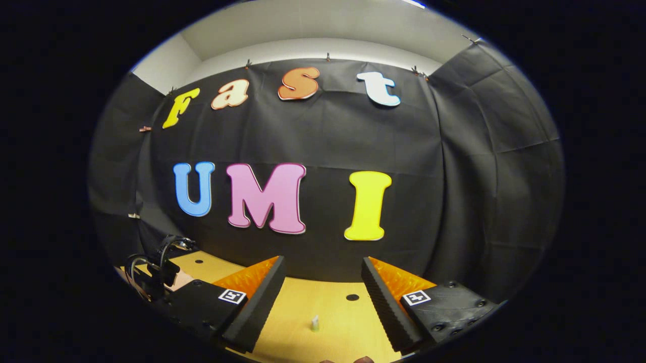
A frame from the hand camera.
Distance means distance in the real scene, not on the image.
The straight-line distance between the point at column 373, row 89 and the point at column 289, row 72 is 44.0 centimetres.
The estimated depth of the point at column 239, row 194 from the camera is 61.3 centimetres.
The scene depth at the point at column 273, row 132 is 61.1 centimetres.
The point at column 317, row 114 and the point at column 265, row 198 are 44.2 centimetres apart.
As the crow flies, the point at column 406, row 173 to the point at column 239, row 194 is 69.8 centimetres.
